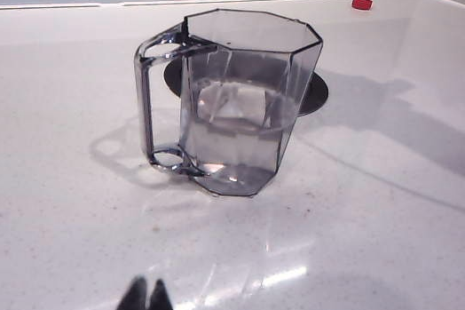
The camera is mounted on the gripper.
How much space is there between your fingertips and the mug near 247,99 (centimeters)?
Answer: That's about 14.3cm.
